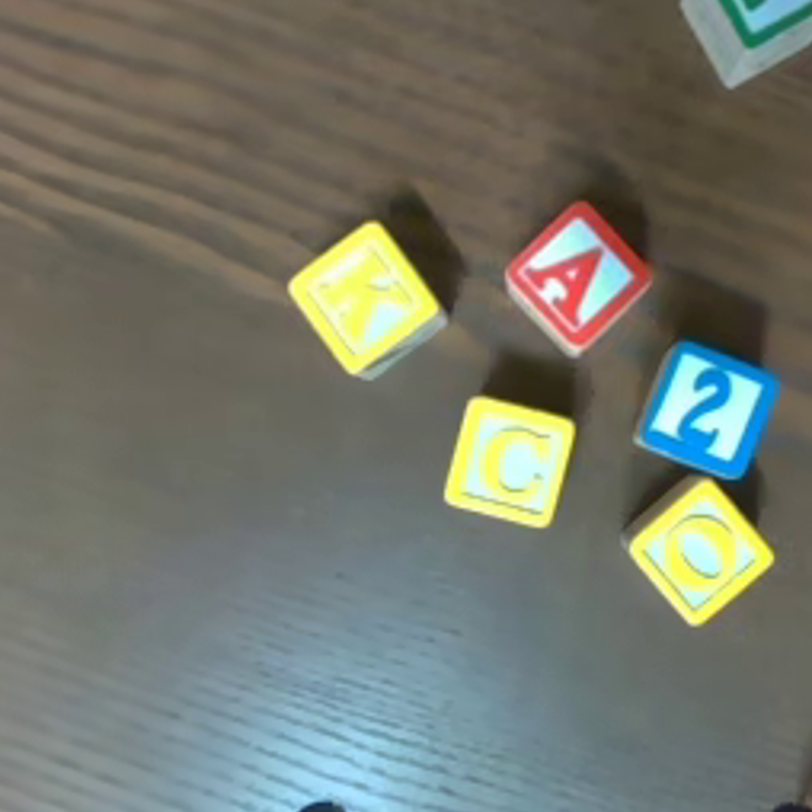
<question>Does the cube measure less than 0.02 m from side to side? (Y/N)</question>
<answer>N.</answer>
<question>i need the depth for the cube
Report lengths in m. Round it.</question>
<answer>0.28</answer>
